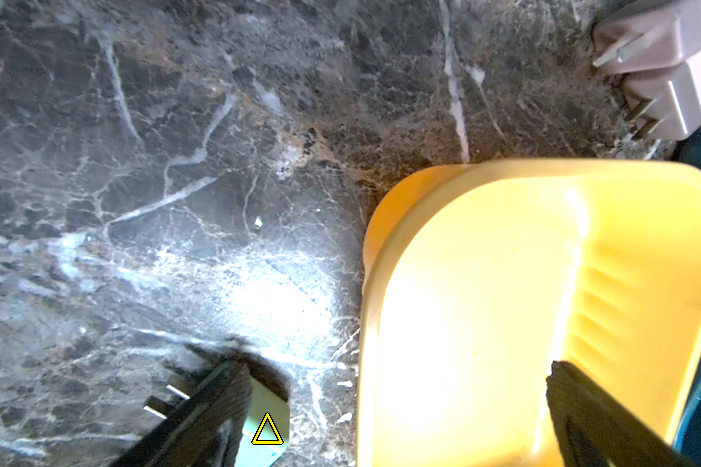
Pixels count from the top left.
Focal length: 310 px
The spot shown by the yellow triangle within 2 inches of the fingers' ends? No.
